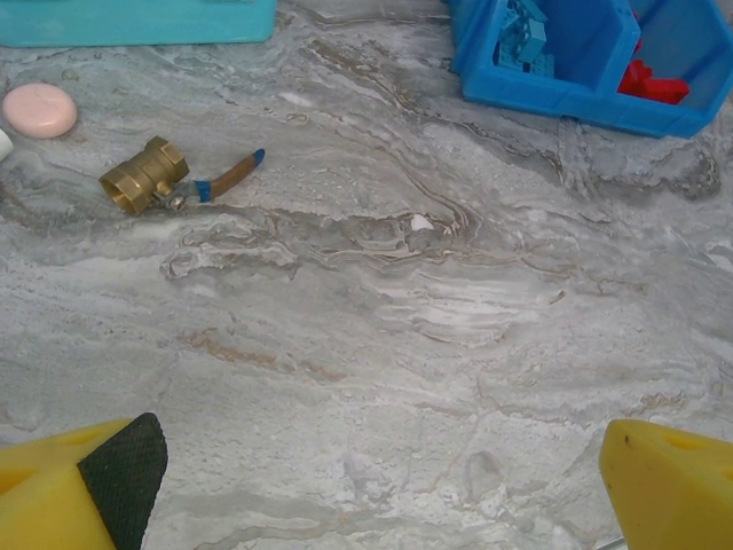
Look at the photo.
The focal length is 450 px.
Q1. Does this frame include the tray?
A1. yes

Q2. How long would a straight line from the surface at column 665, row 452 to the surface at column 140, row 450 be? (Unit: cm)
A2. 9.4 centimeters

Q3. Is it the surface at column 219, row 440 or the surface at column 709, row 60 that's closer to the camera?
A3. the surface at column 219, row 440

